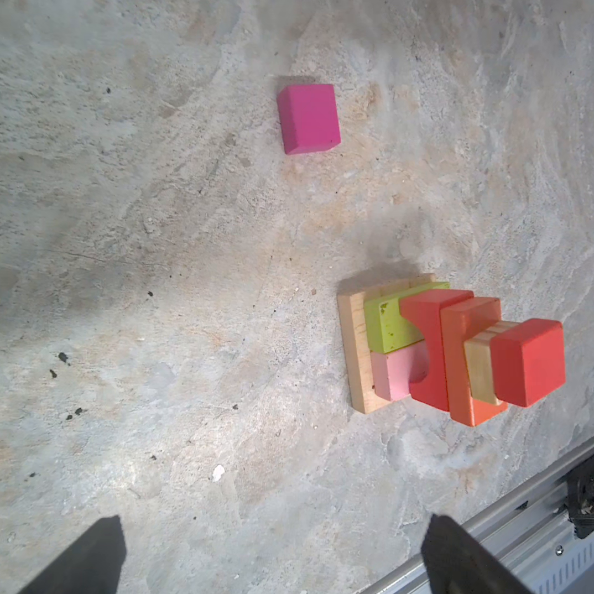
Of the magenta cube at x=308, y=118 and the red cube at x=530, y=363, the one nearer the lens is the red cube.
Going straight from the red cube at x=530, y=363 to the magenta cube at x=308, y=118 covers 0.160m.
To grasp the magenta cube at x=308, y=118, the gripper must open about 0.033m.
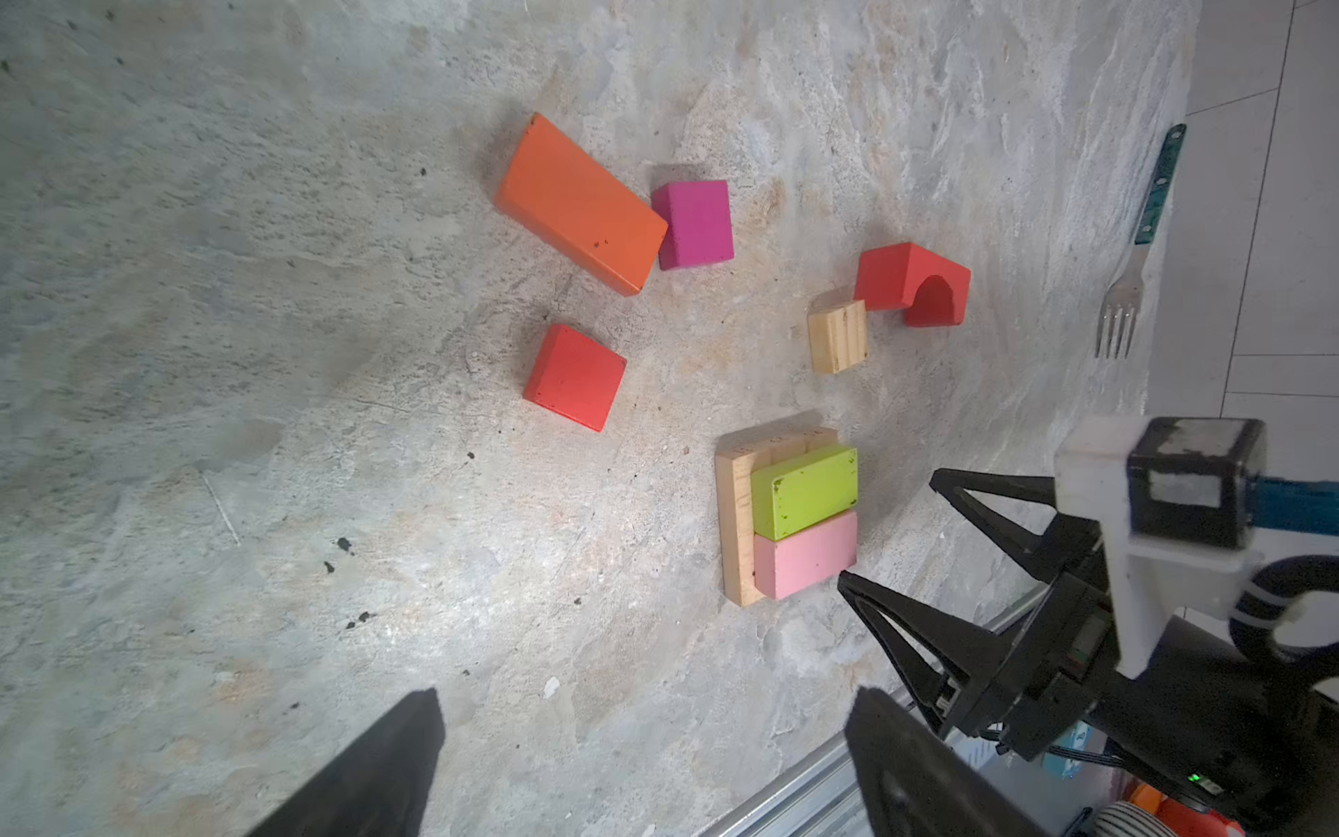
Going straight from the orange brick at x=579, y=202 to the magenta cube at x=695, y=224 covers 0.051m.
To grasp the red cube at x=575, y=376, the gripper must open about 0.033m.
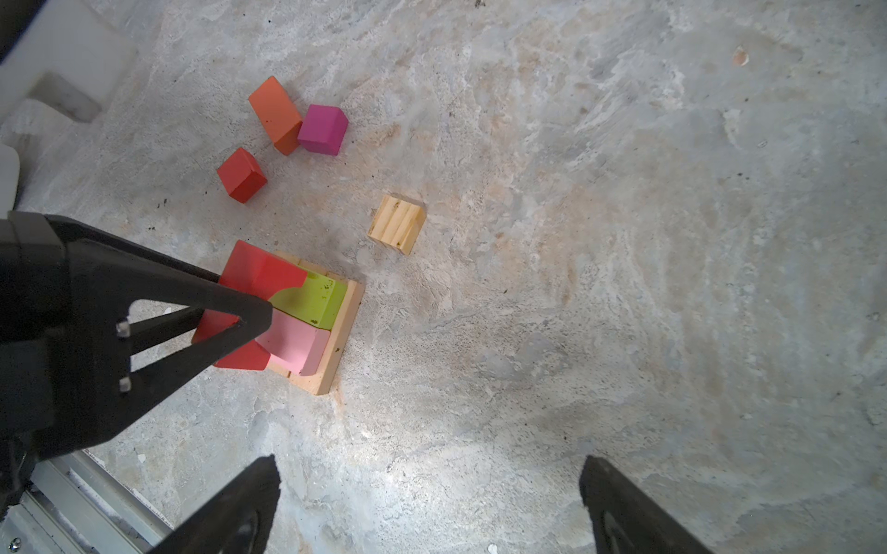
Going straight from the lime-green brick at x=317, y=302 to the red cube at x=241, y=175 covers 0.141m.
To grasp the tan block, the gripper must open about 0.033m.
